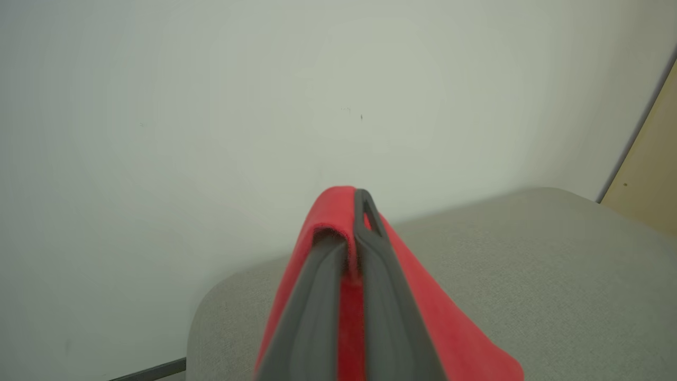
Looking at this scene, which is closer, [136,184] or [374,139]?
[136,184]

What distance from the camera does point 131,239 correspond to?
0.365 meters

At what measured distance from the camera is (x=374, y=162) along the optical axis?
1.504 feet

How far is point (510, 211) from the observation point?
559 millimetres

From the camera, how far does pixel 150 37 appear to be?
0.881 ft

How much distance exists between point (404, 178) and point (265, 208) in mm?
263

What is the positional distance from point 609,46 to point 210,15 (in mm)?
777

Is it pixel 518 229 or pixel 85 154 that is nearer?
pixel 85 154

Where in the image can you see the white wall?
(212,106)

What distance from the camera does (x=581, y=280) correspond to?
39.4 centimetres

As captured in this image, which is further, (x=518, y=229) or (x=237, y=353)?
(x=518, y=229)

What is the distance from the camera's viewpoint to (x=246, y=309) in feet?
1.091

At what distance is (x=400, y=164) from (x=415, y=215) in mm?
123

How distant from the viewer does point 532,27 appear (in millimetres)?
437

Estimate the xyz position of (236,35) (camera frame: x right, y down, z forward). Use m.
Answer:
(-0.112, -0.172, 0.296)

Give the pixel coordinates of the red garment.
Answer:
[427, 317]

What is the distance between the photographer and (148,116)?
0.302 metres

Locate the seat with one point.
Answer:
[555,265]

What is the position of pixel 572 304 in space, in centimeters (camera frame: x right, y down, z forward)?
(33.5, 16.7, 35.7)

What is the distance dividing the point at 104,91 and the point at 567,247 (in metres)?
0.722
